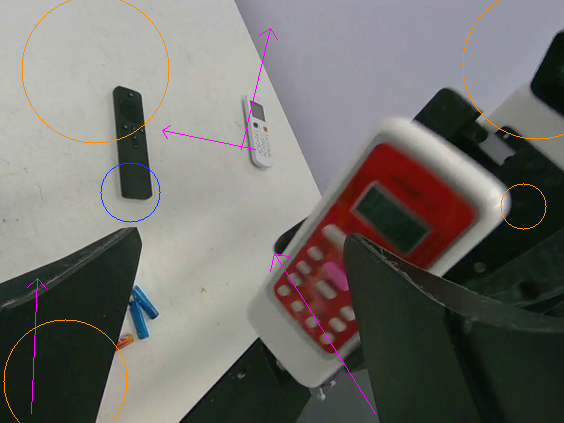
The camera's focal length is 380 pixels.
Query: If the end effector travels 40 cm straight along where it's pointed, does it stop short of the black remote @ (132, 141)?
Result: nope
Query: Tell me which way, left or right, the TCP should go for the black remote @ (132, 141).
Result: left
